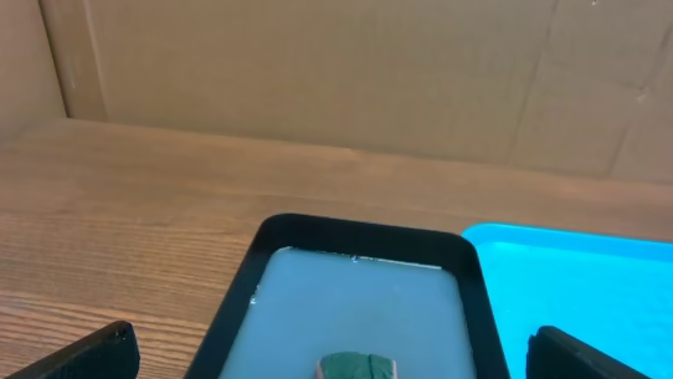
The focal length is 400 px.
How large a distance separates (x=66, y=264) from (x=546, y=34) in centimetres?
60.0

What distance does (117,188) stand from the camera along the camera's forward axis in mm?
478

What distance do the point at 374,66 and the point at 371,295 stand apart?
0.354 meters

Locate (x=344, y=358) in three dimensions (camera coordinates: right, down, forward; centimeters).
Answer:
(0.5, 10.6, 25.0)

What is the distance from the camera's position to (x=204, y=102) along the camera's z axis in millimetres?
640

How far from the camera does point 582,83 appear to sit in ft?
1.778

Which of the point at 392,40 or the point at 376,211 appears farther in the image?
the point at 392,40

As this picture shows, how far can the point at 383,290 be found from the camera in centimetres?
34.2

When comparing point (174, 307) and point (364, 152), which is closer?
point (174, 307)

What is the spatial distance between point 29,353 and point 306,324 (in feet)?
0.633

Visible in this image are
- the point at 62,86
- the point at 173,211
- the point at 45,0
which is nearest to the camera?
the point at 173,211

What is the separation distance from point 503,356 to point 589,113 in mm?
445

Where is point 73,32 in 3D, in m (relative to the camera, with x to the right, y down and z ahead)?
(-0.407, -0.242, 0.625)

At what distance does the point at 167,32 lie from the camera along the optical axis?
600 millimetres

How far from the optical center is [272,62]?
23.39 inches

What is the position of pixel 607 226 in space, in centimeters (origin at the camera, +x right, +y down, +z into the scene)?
(31.8, 4.4, 46.8)

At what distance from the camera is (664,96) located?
1.755 ft

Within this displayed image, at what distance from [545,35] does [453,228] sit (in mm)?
288

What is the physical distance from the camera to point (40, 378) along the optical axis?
64mm

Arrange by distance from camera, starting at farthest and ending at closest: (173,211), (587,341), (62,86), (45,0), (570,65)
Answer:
(62,86), (45,0), (570,65), (173,211), (587,341)

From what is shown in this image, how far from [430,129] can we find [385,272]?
308 mm

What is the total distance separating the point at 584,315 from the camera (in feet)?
1.095
